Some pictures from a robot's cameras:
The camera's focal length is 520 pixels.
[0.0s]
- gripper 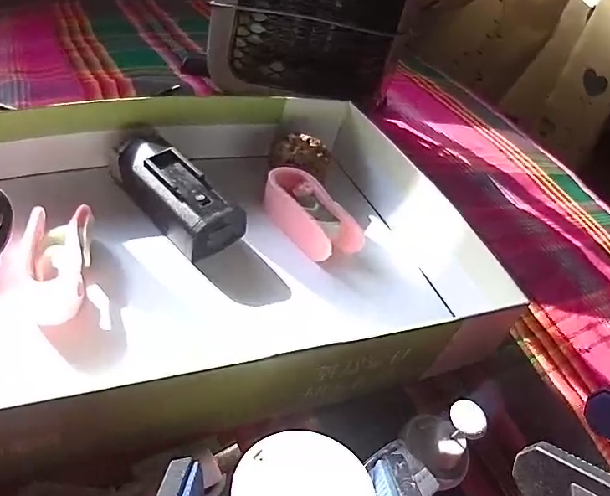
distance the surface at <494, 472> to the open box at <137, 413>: 4.8 inches
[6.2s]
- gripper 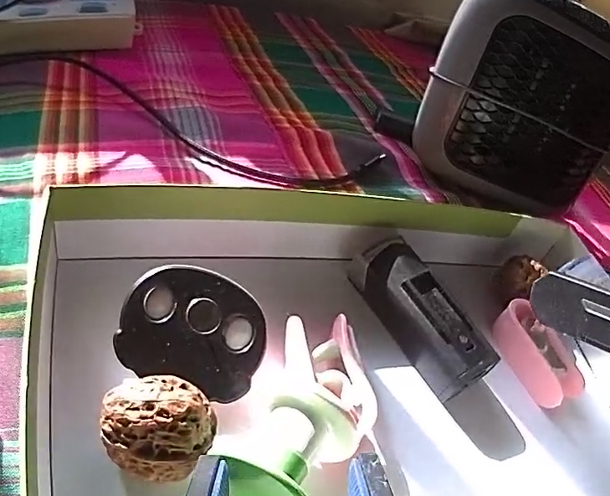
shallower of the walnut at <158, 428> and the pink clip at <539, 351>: the walnut
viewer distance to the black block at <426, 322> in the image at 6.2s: 7.2 inches
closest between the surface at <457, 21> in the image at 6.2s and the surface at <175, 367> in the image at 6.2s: the surface at <175, 367> in the image at 6.2s
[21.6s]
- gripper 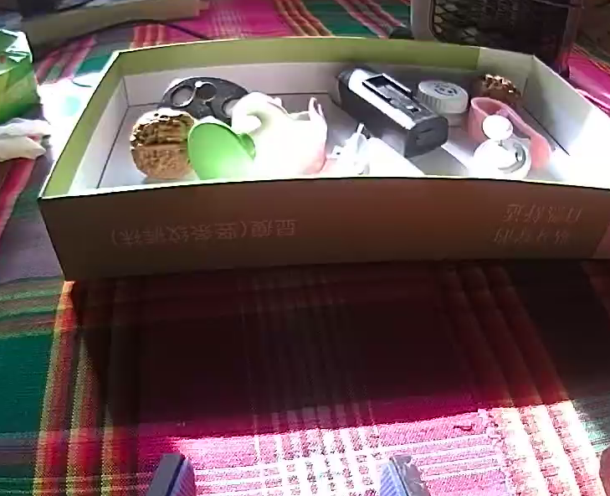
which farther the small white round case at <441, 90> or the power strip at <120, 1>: the power strip
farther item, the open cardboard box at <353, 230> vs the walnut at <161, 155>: the walnut
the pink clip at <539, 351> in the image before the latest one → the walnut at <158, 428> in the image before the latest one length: 6.0 inches
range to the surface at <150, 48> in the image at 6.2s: 13.1 inches
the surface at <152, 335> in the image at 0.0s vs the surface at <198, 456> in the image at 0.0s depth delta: 1.4 inches
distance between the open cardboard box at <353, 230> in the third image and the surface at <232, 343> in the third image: 2.1 inches
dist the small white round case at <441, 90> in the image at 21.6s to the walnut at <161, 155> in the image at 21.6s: 5.9 inches
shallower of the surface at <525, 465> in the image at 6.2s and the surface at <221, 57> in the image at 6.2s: the surface at <525, 465> in the image at 6.2s
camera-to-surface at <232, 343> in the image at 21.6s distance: 6.0 inches
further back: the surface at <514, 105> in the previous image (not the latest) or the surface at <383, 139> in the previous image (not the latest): the surface at <383, 139> in the previous image (not the latest)
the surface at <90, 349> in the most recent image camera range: 5.8 inches
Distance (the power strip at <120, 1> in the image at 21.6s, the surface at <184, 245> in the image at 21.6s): 14.1 inches
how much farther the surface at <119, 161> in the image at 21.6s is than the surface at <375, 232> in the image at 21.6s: 2.3 inches
